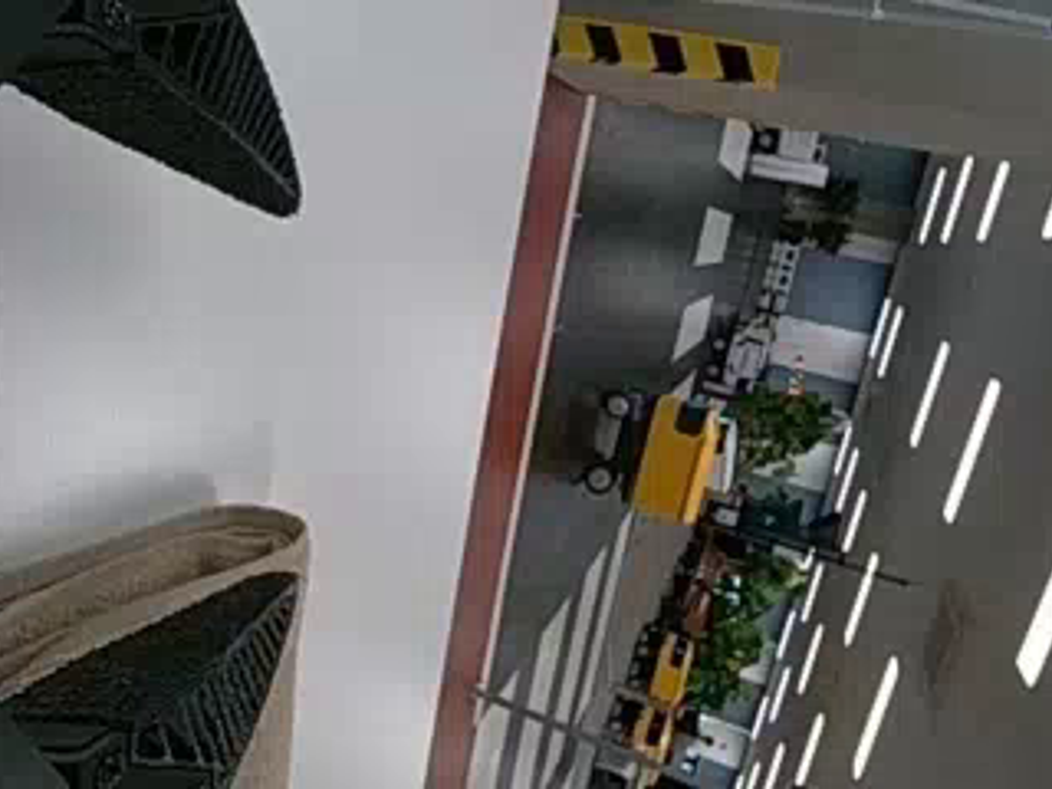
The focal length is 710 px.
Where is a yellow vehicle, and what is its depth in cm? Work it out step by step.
Position in the image: (685, 432)
Opposite edges: (661, 517), (692, 406)
Size in the image = sqrt((692 - 661)**2 + (517 - 406)**2) = 115 px
Actual size ~ 71.4 cm
Distance from the camera = focal length * actual size / size in the image = 710 * 71.4 / 115 = 440.8 cm
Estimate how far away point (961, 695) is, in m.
4.759
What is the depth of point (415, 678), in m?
0.589
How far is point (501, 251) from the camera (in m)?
0.525
